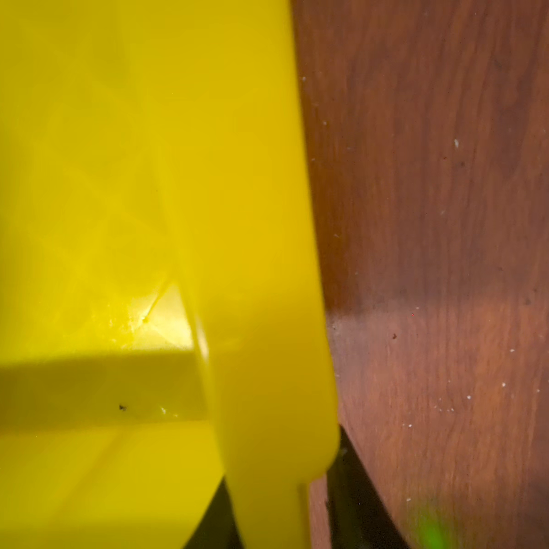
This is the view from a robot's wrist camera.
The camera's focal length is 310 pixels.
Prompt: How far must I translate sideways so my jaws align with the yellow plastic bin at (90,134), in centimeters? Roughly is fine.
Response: left: 8

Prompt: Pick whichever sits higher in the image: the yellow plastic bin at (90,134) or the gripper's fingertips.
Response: the yellow plastic bin at (90,134)

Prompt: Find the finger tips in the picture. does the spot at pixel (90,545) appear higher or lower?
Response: lower

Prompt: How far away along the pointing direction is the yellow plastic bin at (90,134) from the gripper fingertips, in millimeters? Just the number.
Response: 72

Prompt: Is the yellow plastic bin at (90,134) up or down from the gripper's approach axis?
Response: up

